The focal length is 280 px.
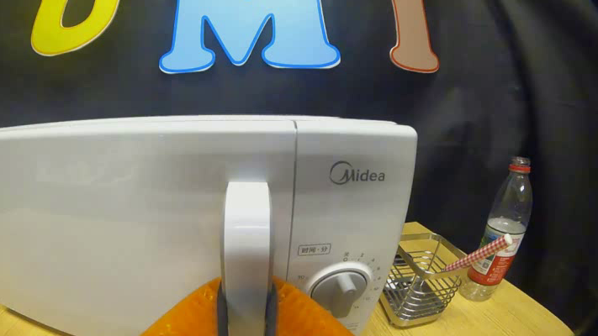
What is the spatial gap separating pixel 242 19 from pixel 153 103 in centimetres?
25.2

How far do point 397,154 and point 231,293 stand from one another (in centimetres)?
11.2

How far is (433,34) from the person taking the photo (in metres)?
0.53

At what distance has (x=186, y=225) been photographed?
12.6 cm

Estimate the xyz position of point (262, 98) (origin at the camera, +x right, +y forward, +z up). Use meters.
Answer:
(-0.062, 0.482, 0.144)

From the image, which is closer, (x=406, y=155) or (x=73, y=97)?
(x=406, y=155)

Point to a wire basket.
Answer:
(420, 287)

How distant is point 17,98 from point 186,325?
2.370 ft

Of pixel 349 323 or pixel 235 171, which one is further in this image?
pixel 349 323

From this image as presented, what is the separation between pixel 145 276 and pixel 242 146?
103 millimetres

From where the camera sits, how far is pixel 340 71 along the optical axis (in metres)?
0.49

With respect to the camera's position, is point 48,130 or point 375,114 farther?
point 375,114

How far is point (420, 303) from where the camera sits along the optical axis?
257 millimetres

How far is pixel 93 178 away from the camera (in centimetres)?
11.1

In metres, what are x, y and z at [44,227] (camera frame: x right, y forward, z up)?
(-0.152, 0.111, -0.042)

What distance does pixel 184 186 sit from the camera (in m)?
0.12

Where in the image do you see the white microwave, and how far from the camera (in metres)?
(121, 228), 0.120 metres

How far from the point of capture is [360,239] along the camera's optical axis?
0.484 feet

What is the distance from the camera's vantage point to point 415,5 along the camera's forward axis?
0.50 metres
